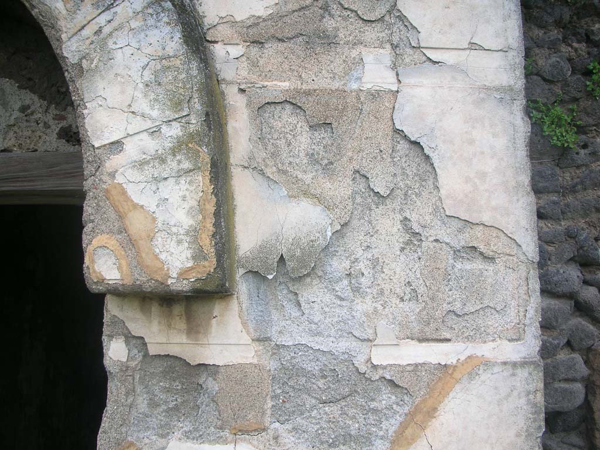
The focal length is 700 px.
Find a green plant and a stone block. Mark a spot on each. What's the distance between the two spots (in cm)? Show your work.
Green plant: at (556, 122), depth ≈ 250.2 cm
Stone block: at (565, 369), depth ≈ 239.8 cm
Difference in the image plane ≈ 86.6 cm
Depth difference = 250.2 - 239.8 = 10.4 cm
Total distance = √(difference in the image plane² + depth difference²) = √(86.6² + 10.4²) = 87.2 cm
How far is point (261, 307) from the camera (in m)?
1.818
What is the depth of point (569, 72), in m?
2.495
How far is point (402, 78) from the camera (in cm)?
184.2
